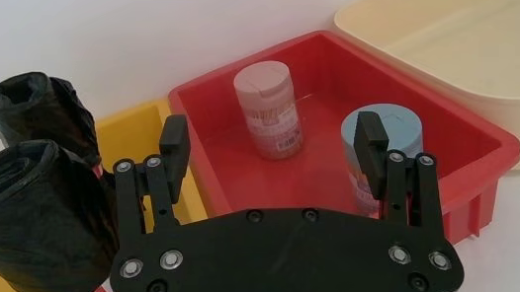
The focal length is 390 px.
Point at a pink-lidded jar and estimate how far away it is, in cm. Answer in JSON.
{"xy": [263, 84], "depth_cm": 34.0}
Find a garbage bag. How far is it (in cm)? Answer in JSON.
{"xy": [30, 209], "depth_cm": 15.2}
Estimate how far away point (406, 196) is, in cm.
14.1
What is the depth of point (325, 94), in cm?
45.4
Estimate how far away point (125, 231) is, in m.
0.131
